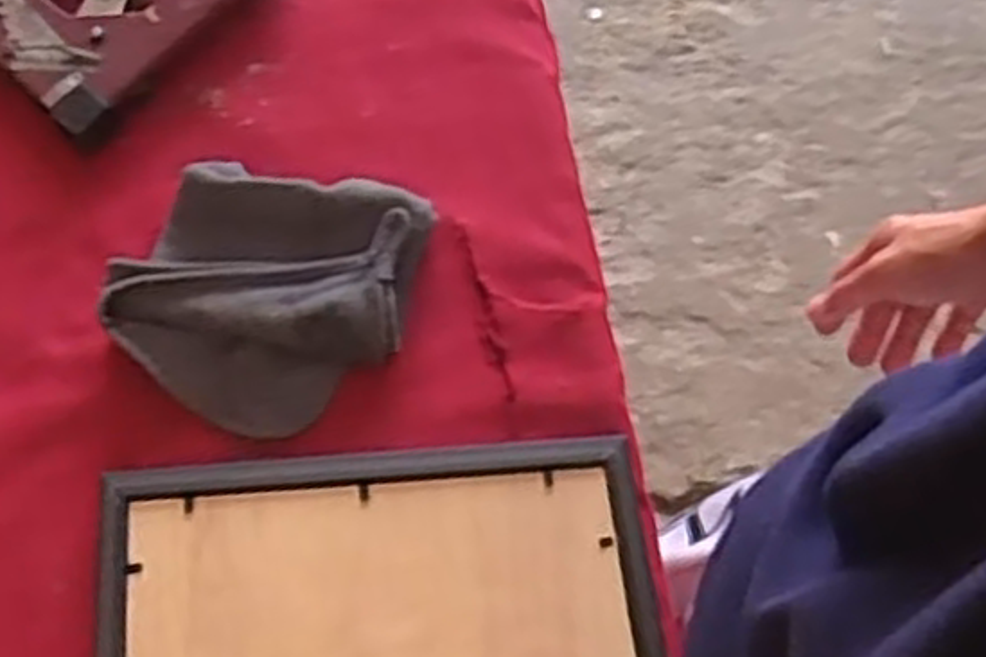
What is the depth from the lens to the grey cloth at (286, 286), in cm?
59.6
